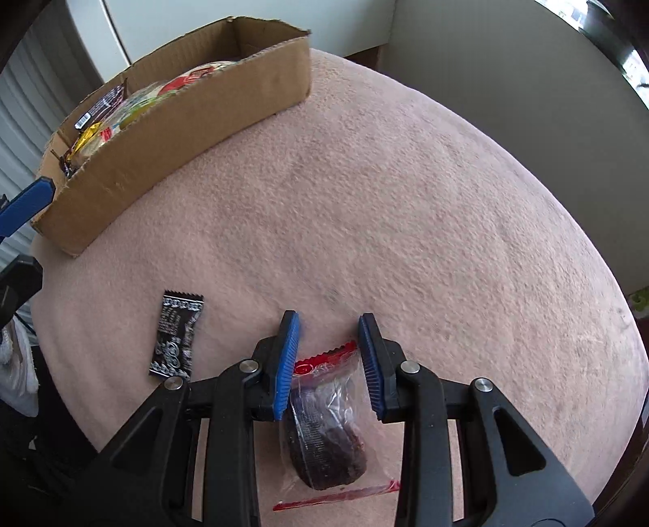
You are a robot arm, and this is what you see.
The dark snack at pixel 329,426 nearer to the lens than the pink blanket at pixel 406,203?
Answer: yep
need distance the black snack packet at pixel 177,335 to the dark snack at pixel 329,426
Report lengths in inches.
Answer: approximately 3.8in
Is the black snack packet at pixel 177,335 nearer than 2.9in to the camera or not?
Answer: nope
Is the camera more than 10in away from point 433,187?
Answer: nope
